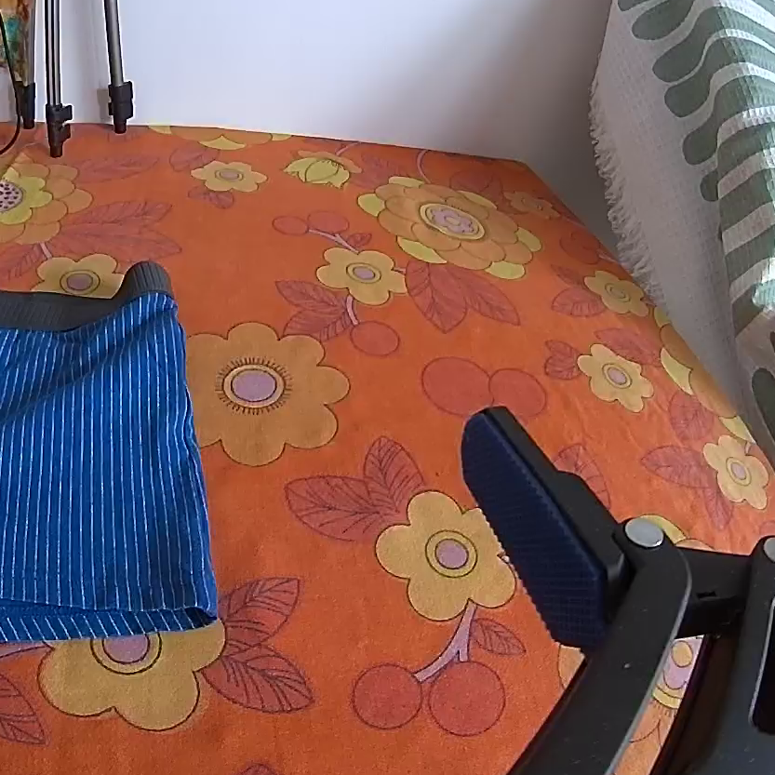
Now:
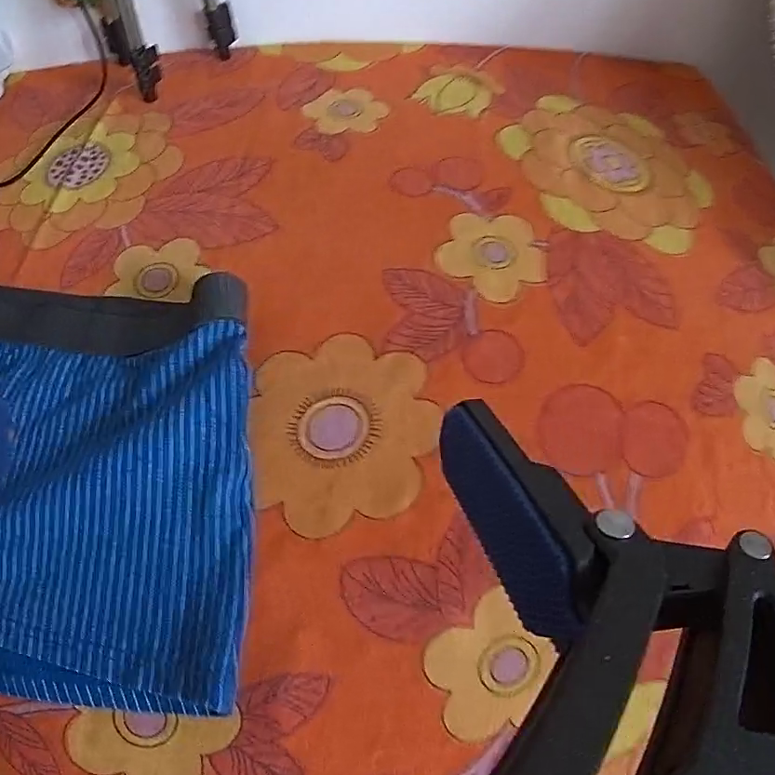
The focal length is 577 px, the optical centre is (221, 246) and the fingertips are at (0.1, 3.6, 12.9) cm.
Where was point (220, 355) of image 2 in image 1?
[157, 321]
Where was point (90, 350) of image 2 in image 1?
[27, 326]
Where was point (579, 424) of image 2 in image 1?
[454, 382]
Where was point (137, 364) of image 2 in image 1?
[74, 335]
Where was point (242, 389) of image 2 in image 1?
[180, 345]
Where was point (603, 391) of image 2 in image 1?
[469, 362]
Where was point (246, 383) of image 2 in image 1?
[182, 342]
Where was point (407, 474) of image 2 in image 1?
[323, 416]
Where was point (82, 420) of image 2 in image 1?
[25, 379]
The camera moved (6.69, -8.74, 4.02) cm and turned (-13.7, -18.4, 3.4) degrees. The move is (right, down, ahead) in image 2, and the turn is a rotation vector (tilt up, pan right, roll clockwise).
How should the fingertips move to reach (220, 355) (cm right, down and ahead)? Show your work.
In image 1: (157, 321)
Lens distortion: small
Without the rotation = (157, 321) rotated by (13.7, 18.4, -3.4) degrees = (346, 179)
Parallax in y = 179 - 355 = -176 px
Pixels from centre = 179 - 246 = -67 px
Depth = (focal length * move down - pixels from centre * move ahead) / parallax = (577 * (-8.74) - (-67) * 4.02) / (-176) = (-5042.98 - (-269.34)) / (-176) = -4773.64 / (-176) = 27.1 cm
Right of the camera = (x - centre x) * depth / focal length = (220 - 221) * 27.1 / 577 = 0.0 cm
Down from the camera = (y - centre y) * depth / focal length = (355 - 246) * 27.1 / 577 = 5.1 cm
Offset = (right, down, depth) - fingertips = (0.0, 5.1, 27.1) - (0.1, 3.6, 12.9) = (-0.1, 1.5, 14.2) cm
Between the fingers? no
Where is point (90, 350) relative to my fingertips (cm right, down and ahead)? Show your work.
In image 1: (27, 326)
Lens distortion: small
Without the rotation = (27, 326) rotated by (13.7, 18.4, -3.4) degrees = (221, 191)
Parallax in y = 191 - 350 = -159 px
Pixels from centre = 191 - 246 = -55 px
Depth = (focal length * move down - pixels from centre * move ahead) / parallax = (577 * (-8.74) - (-55) * 4.02) / (-159) = (-5042.98 - (-221.1)) / (-159) = -4821.88 / (-159) = 30.3 cm
Right of the camera ~ -7.1 cm
Down from the camera ~ 5.6 cm
Offset = (right, down, depth) - fingertips = (-7.1, 5.6, 30.3) - (0.1, 3.6, 12.9) = (-7.2, 2.0, 17.4) cm
Between the fingers? no
